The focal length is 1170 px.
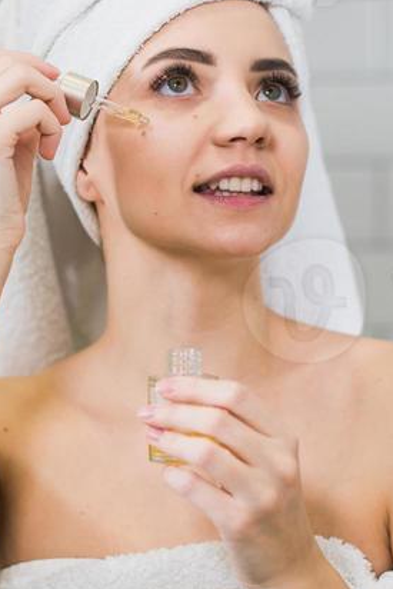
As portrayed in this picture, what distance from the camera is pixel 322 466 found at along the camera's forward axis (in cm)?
94

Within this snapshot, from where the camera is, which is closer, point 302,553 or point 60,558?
point 302,553

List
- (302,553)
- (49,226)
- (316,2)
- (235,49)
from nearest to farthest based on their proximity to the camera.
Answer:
(302,553) < (235,49) < (49,226) < (316,2)

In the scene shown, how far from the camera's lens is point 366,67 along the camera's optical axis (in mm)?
1349

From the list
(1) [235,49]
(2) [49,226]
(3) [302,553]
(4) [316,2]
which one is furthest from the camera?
(4) [316,2]

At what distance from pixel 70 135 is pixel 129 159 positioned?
0.07 metres

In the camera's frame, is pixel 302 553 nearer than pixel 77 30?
Yes

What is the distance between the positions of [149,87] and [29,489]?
34cm

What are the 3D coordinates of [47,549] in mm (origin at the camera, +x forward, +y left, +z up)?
(944, 121, -207)

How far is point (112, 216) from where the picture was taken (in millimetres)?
993

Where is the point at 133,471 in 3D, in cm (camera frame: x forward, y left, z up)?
(96, 5, -14)

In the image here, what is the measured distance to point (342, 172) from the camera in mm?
1373

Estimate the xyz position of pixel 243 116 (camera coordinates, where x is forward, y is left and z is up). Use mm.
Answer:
(874, -35, 132)

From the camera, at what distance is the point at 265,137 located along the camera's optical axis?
89 centimetres

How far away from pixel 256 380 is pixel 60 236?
0.26 metres

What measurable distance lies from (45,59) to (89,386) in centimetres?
28

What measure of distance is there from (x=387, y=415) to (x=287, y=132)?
0.79ft

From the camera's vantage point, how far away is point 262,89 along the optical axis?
931 mm

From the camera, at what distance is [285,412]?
3.16 feet

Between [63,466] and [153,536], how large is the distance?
0.33 ft

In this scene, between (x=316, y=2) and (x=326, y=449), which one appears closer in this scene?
(x=326, y=449)

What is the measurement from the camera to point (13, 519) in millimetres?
967

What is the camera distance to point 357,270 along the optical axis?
1.36 m
